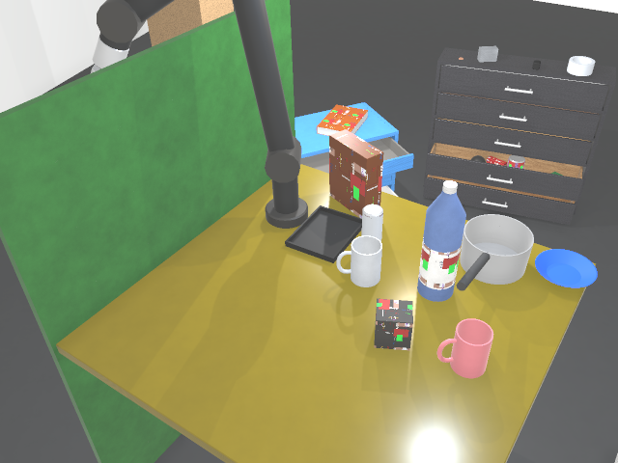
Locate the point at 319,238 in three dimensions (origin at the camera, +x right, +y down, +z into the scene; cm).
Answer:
(2.8, 2.0, 164.8)

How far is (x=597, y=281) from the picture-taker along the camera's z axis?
8.134 ft

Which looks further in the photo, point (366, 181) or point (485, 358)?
point (366, 181)

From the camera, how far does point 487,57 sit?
102.98 inches

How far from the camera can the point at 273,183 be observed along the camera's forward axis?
1.646 meters

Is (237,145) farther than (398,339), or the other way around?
(237,145)

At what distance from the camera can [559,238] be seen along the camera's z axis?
2.705m

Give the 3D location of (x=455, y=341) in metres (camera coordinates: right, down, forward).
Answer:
(0.302, 0.228, 1.235)

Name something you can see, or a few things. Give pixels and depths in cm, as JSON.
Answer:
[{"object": "box", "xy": [393, 324], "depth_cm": 128.5}, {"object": "pot", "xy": [495, 241], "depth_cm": 160.8}]

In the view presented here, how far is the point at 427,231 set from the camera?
135.1 centimetres

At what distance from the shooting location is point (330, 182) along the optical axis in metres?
1.783

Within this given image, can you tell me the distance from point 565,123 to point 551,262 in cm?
128.5

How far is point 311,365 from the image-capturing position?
4.279ft

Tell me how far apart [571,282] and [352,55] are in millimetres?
3331

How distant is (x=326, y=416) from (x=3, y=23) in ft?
11.505

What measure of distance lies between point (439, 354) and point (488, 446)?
7.88 inches

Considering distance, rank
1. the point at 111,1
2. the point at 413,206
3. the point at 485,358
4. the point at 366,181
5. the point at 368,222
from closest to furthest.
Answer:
the point at 485,358
the point at 111,1
the point at 368,222
the point at 366,181
the point at 413,206

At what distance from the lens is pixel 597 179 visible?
3.075m
